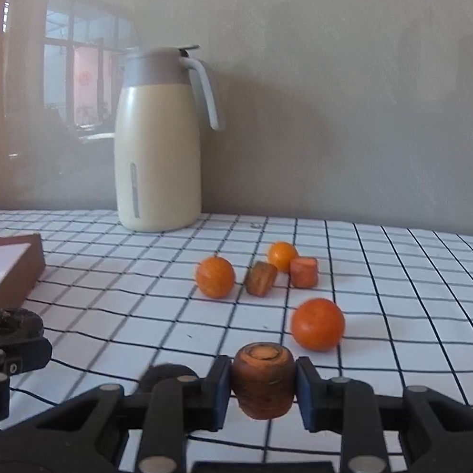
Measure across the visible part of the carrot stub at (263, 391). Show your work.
Actual span ≈ 3.1 cm
Opposite edges: (263, 342), (263, 420)
Apparent span = 420 − 342 = 78 px
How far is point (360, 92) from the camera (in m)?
0.51
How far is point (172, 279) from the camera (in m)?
0.39
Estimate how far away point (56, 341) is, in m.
0.27
